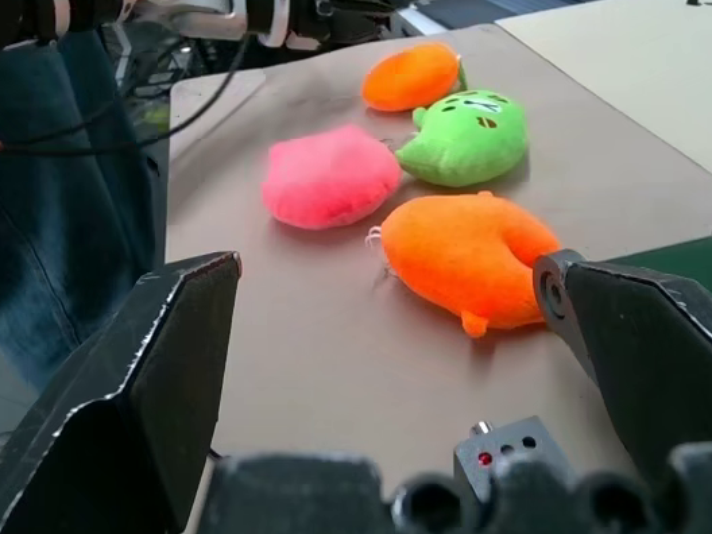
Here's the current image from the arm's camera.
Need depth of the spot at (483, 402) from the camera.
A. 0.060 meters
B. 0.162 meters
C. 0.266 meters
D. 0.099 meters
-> C. 0.266 meters
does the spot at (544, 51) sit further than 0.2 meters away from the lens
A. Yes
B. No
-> A. Yes
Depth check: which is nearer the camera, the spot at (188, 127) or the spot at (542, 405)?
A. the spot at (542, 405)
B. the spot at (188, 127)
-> A. the spot at (542, 405)
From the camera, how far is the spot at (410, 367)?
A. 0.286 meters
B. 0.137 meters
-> A. 0.286 meters
